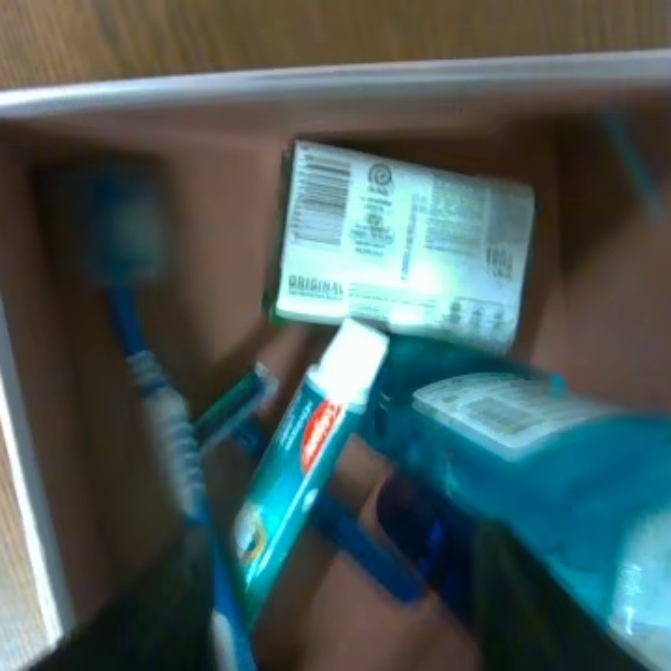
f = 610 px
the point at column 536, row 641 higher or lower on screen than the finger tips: lower
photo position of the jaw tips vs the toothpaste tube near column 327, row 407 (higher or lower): lower
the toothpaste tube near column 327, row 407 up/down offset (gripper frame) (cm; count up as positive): -3
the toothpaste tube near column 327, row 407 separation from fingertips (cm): 9
